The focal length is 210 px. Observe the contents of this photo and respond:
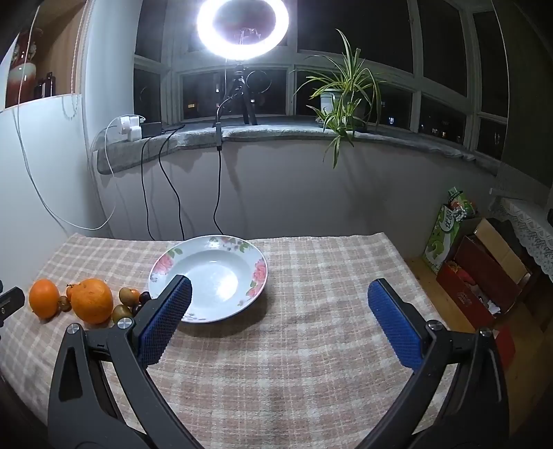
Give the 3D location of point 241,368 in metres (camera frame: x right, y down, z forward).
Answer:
(-0.041, 0.166, 0.189)

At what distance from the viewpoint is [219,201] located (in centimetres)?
56.6

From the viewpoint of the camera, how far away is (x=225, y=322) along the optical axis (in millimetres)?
247

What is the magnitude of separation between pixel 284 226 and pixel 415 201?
0.445 m

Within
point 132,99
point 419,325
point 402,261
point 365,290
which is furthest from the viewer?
point 132,99

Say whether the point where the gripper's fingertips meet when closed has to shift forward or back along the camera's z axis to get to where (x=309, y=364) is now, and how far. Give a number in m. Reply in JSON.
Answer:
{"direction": "forward", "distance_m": 0.066}

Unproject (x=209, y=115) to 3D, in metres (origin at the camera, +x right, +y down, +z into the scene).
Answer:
(-0.428, -0.634, 1.159)

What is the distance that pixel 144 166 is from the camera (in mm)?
496

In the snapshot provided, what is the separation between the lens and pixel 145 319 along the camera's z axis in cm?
6.5

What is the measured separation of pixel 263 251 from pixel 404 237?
0.558 metres

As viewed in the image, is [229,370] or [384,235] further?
[384,235]

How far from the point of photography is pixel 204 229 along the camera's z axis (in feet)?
1.982

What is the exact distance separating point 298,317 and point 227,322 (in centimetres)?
9.3

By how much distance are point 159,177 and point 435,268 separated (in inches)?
38.68

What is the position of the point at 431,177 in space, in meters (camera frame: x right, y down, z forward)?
(0.506, -0.134, 0.560)

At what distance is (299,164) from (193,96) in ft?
3.306

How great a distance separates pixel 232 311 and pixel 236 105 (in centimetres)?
49.8

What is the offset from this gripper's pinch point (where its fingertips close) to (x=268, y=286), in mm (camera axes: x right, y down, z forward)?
(-17, 67, 179)

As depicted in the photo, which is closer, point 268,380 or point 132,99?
point 268,380

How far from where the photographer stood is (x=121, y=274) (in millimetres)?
300

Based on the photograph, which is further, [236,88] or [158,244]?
[236,88]

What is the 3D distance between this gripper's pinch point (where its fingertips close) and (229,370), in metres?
0.153

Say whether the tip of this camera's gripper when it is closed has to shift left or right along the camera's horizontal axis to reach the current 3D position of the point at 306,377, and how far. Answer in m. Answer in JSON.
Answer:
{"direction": "right", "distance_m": 0.029}

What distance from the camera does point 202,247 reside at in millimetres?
349

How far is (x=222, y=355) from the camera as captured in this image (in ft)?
0.666

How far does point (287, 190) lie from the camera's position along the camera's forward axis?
56.2 cm

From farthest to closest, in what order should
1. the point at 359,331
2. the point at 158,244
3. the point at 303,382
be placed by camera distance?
the point at 158,244, the point at 359,331, the point at 303,382
